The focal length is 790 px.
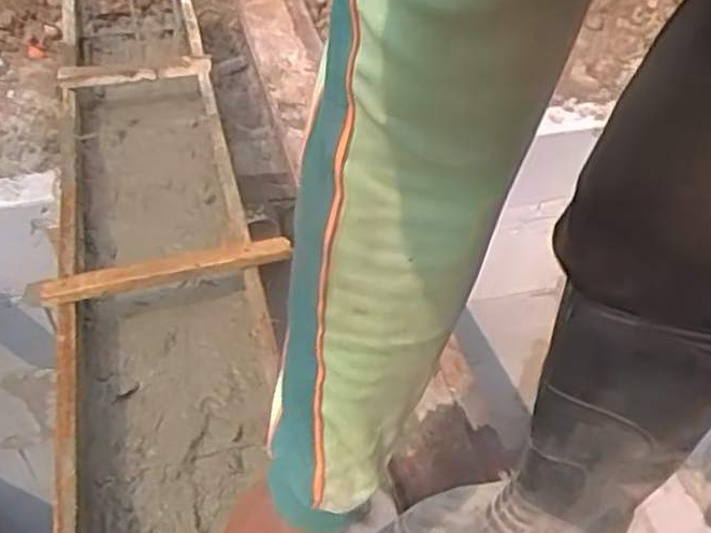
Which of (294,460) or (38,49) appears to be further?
(38,49)

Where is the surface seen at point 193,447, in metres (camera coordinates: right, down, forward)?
(-0.171, 0.192, 0.812)

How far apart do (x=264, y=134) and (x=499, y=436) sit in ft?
2.276

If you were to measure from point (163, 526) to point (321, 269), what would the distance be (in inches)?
18.77

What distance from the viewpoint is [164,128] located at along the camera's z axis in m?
1.223

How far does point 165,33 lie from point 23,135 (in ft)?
1.044

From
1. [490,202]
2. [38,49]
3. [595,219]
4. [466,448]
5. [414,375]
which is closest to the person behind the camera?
[490,202]

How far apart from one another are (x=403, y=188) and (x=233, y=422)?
1.730 feet

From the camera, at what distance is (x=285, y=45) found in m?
1.434

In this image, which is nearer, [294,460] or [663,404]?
[294,460]

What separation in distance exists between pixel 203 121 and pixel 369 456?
2.809 ft

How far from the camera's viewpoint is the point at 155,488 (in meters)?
0.781

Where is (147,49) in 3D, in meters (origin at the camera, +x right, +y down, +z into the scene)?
(-0.369, -0.379, 1.412)

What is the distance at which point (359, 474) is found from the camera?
461 mm

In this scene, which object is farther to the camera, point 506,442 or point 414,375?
point 506,442

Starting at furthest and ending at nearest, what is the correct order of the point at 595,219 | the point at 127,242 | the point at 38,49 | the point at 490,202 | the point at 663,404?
the point at 38,49 > the point at 127,242 > the point at 663,404 > the point at 595,219 > the point at 490,202

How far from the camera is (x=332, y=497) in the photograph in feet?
1.518

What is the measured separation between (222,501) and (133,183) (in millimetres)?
540

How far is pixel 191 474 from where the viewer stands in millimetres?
790

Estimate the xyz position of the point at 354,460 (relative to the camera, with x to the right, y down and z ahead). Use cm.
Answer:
(0.0, 11.5, 45.7)

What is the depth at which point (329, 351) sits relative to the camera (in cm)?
42.0

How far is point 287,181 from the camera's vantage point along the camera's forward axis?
1.315 meters

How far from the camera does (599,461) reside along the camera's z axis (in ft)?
2.198
